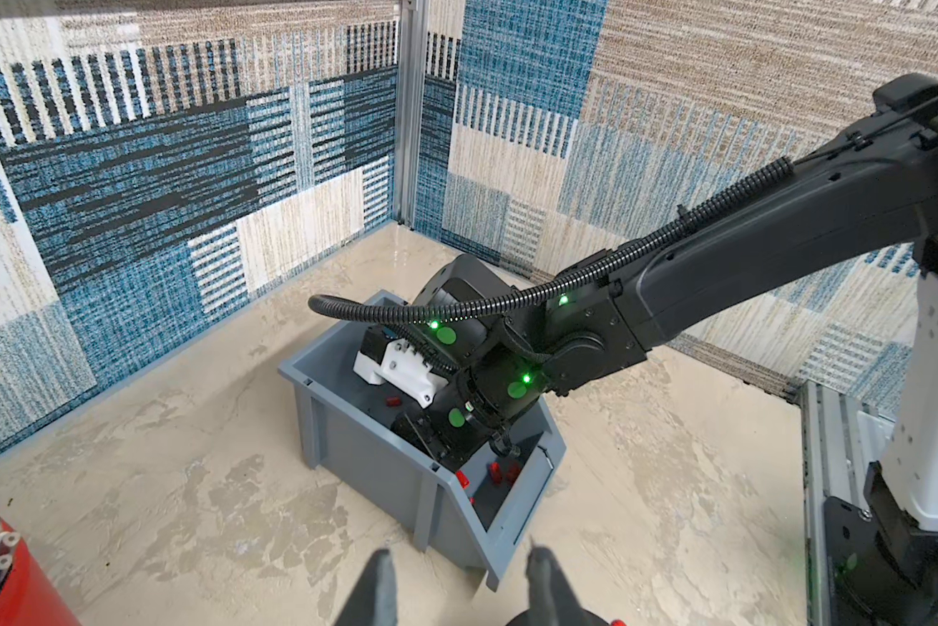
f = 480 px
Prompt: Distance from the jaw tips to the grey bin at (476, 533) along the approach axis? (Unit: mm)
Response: 199 millimeters

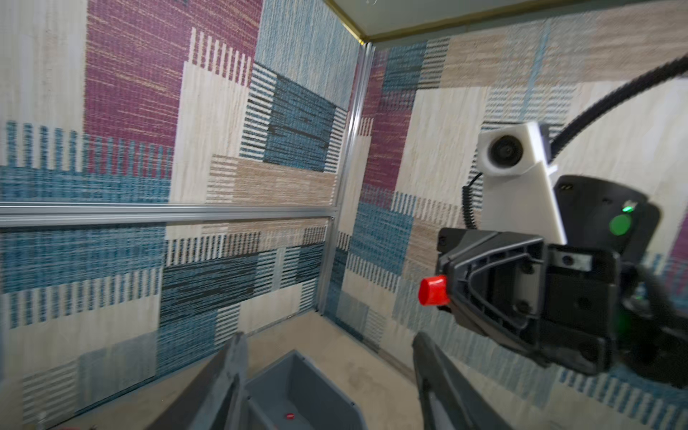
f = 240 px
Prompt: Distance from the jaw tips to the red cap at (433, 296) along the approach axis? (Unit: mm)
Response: 25 millimeters

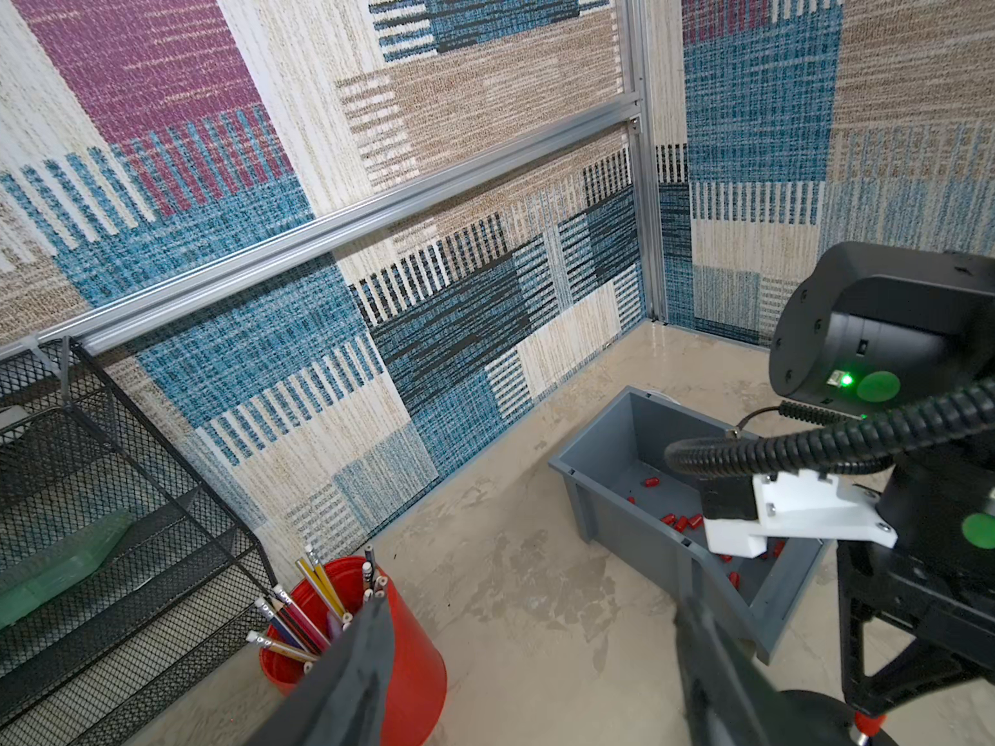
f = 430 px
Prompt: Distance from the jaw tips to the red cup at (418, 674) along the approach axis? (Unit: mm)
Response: 171 millimeters

